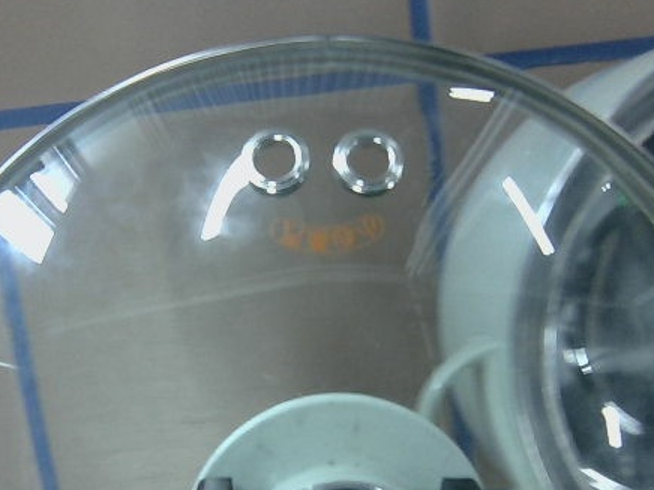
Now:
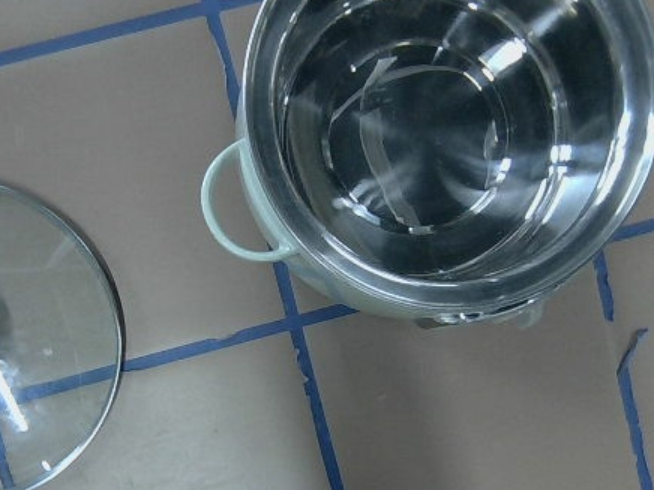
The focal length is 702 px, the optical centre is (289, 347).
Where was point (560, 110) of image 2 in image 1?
out of view
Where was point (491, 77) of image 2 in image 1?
out of view
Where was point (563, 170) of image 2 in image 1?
out of view
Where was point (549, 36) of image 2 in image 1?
out of view
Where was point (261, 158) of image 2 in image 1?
[527, 380]
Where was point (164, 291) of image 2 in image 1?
hidden
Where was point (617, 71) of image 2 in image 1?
out of view
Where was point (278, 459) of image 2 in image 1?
out of view
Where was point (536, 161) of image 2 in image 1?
out of view
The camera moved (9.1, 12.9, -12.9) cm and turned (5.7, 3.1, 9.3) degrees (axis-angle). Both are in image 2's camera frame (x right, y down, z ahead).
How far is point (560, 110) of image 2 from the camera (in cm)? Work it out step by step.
In image 1: out of view, so can't triangulate
Depth by eye ≈ 46.0 cm
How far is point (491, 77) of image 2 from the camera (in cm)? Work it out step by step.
In image 1: out of view, so can't triangulate
Depth by eye ≈ 48.3 cm
